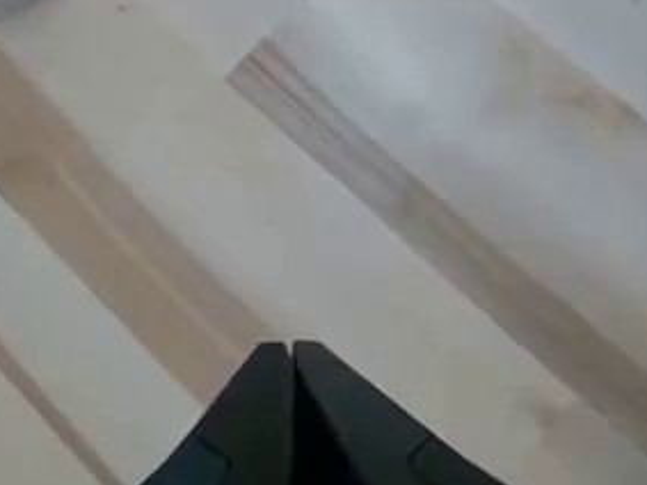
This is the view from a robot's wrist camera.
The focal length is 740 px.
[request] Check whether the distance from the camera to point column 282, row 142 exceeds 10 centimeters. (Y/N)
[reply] Y
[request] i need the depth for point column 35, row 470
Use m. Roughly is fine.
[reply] 0.25 meters
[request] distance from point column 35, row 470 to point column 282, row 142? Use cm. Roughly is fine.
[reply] 15 centimeters
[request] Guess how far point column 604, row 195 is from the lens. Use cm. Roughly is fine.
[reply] 27 centimeters
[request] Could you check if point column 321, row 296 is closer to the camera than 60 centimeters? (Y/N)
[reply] Y
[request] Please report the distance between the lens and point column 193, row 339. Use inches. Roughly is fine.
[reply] 10 inches
